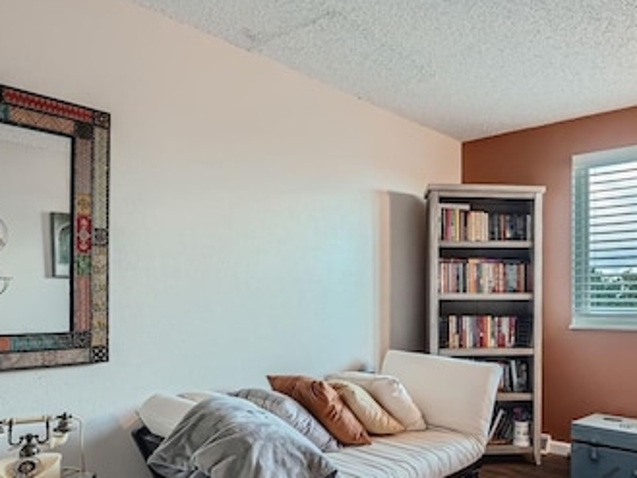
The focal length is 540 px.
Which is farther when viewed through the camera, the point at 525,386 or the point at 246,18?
the point at 525,386

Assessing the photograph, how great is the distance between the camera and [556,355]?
11.8 ft

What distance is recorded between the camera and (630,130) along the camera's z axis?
3328 millimetres

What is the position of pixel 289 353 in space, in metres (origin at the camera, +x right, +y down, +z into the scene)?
(-0.14, 0.65, 3.10)

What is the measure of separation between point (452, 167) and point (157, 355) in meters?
2.71

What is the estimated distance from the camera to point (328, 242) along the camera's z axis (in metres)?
3.37

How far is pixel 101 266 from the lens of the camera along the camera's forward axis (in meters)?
2.48

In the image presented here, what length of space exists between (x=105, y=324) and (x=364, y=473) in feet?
4.10

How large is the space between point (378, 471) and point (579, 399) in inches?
77.8

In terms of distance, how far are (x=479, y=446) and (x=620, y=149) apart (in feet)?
7.25

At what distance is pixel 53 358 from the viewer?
234 centimetres

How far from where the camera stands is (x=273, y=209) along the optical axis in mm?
3103

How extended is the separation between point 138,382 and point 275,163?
1.32 metres

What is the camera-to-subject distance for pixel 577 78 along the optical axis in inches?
116

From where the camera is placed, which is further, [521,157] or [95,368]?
[521,157]

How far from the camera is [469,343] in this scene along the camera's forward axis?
363cm

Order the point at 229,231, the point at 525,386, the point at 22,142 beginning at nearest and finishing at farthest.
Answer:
1. the point at 22,142
2. the point at 229,231
3. the point at 525,386

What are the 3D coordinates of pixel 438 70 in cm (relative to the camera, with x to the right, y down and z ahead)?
(70, -96, 305)

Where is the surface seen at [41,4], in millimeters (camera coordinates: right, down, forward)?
(-1021, -895, 2429)

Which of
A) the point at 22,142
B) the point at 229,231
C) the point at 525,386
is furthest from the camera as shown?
the point at 525,386

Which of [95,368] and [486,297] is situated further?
[486,297]

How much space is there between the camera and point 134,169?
2.63m

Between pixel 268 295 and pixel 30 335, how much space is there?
109cm
